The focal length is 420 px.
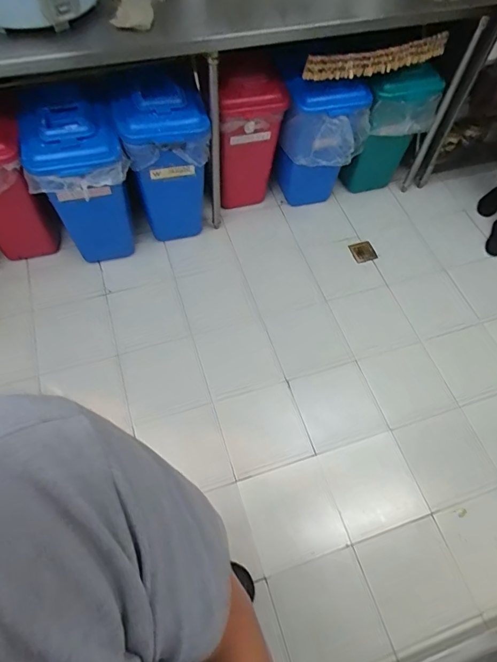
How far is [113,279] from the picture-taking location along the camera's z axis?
1833 mm

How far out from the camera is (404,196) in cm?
213.4

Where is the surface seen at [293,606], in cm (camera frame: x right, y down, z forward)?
(13.7, 84.7, 128.4)

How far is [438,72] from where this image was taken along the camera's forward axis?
1.594 metres

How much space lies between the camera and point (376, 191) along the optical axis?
2122mm

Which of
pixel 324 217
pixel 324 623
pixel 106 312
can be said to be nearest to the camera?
pixel 324 623

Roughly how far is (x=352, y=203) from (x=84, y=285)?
1313 millimetres

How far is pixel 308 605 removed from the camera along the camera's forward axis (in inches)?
50.70

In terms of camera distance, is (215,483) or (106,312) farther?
(106,312)

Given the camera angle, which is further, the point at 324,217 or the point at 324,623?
the point at 324,217

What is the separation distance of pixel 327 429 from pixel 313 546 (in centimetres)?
39.3

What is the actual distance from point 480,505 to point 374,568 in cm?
42.7

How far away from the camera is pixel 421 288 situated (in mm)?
1838

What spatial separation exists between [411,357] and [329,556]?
78.7 cm

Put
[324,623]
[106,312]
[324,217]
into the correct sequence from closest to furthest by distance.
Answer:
[324,623], [106,312], [324,217]

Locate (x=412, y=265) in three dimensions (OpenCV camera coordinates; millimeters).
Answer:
(753, -303, 1919)

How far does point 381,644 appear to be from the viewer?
1225mm

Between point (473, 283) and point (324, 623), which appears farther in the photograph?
point (473, 283)

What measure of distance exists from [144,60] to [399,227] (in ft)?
4.459

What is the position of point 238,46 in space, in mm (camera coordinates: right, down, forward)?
(-32, -880, 1292)

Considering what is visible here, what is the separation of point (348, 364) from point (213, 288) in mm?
670

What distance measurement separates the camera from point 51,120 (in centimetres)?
139.9

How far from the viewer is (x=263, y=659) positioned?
0.338 meters
